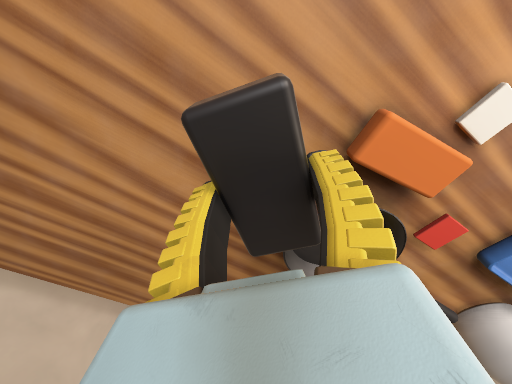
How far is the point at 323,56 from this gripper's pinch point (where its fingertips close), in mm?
153

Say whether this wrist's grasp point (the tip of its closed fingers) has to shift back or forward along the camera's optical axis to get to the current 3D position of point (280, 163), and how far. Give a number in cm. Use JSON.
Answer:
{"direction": "back", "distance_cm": 2.7}

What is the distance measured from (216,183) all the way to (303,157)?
5.4 centimetres

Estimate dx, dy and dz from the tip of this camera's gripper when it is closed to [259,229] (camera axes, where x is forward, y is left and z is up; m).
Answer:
(0.002, 0.005, -0.030)

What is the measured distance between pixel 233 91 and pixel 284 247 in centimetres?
11.2

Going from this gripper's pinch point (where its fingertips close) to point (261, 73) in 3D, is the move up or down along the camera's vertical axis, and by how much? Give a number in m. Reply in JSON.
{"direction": "up", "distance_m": 0.119}

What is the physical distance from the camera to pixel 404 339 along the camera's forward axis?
0.110 feet

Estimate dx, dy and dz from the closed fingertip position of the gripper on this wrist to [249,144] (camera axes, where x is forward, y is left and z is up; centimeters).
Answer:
(-3.3, 1.1, 2.2)

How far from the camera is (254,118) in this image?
0.099m

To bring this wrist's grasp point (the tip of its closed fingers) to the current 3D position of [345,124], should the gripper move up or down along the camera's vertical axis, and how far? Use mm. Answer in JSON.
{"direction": "up", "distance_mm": 75}

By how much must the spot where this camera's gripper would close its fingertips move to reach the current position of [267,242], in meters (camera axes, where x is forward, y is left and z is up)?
(0.010, -0.001, -0.041)

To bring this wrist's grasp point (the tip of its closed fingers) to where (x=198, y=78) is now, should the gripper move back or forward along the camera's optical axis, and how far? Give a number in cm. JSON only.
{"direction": "forward", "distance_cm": 6.9}

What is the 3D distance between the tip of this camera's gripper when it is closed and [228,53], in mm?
148

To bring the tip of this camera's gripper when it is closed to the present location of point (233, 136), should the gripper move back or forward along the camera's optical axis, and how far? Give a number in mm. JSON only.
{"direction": "back", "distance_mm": 36}

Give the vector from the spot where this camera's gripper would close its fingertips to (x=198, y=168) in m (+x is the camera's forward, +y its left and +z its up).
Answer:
(0.129, 0.085, 0.028)

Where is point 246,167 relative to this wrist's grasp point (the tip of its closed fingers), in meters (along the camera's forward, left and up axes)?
(-0.026, 0.013, 0.011)

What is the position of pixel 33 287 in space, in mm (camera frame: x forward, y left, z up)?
(732, 816, -350)

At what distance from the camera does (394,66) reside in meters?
0.200

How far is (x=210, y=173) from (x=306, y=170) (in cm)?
5.7

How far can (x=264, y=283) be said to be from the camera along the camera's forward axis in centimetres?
5.3
